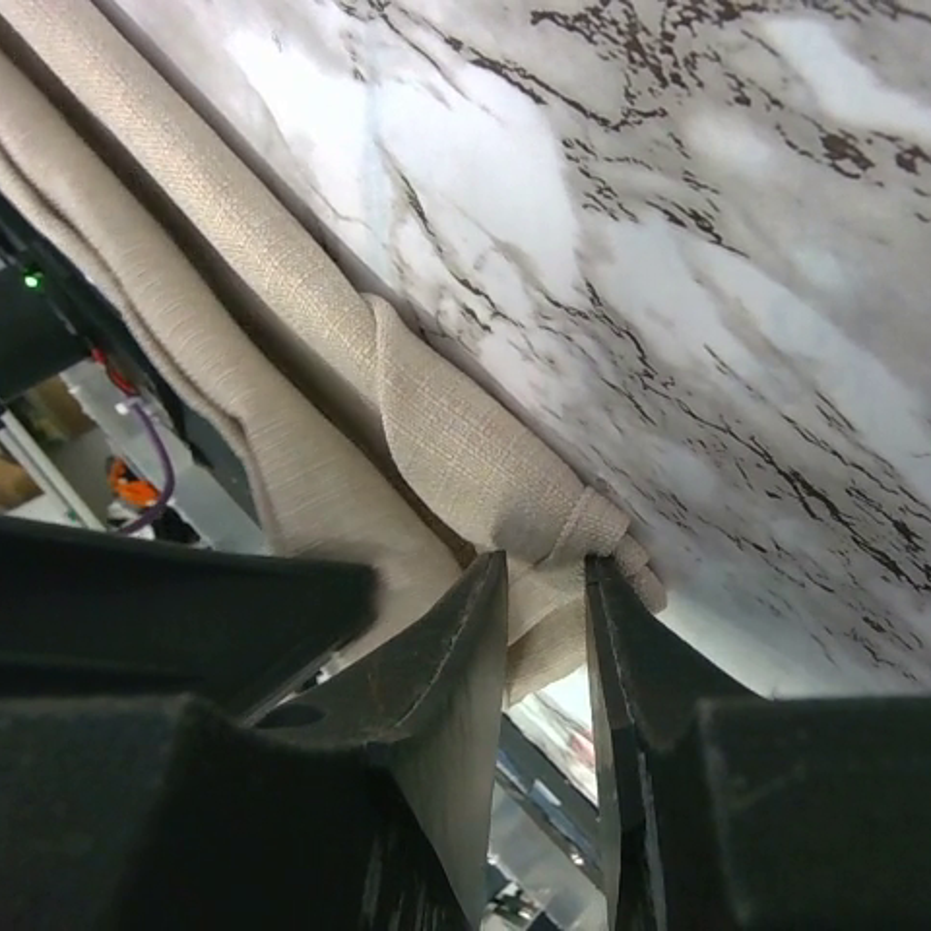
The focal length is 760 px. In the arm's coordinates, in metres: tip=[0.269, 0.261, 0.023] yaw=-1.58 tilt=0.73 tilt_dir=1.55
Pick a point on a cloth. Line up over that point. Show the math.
Cloth: at (487, 480)
Spot straight below the gripper: (555, 561)
Offset right in the image ~ -0.016 m
Offset up in the image ~ 0.014 m
Image right, in the arm's axes = (cos(yaw), sin(yaw)) = (cos(-1.58), sin(-1.58)) = (-0.009, -1.000)
Image up, in the arm's axes = (-sin(yaw), cos(yaw)) = (1.000, -0.009)
Move = offset right * image right + offset up * image up = -0.016 * (-0.009, -1.000) + 0.014 * (1.000, -0.009) = (0.014, 0.016) m
New position = tip + move = (0.269, 0.261) + (0.014, 0.016) = (0.283, 0.277) m
Length of the move = sqrt(0.014**2 + 0.016**2) = 0.021 m
Lined up to begin with (within 0.02 m)? 0.021 >= 0.02, so no
